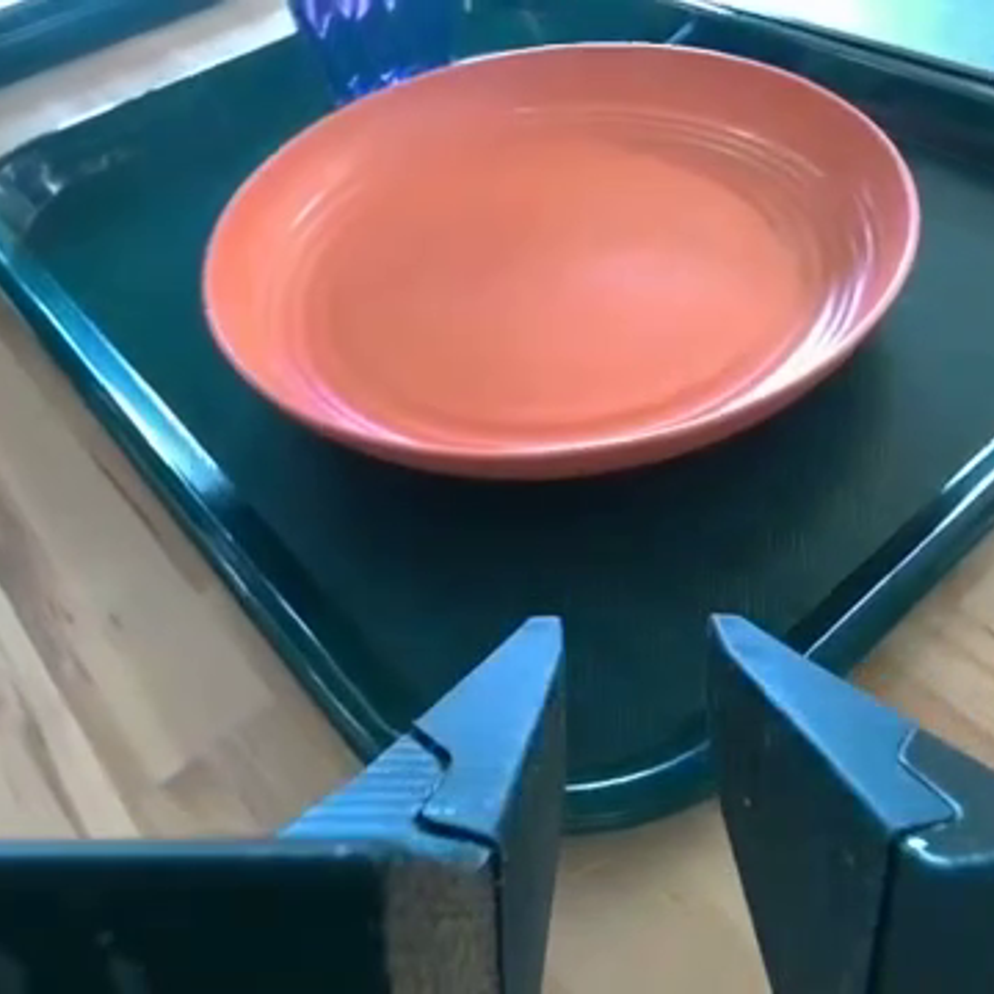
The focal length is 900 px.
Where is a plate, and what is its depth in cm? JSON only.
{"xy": [564, 252], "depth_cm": 35.2}
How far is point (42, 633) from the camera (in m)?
0.264
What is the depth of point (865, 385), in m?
0.298
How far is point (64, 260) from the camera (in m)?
0.396
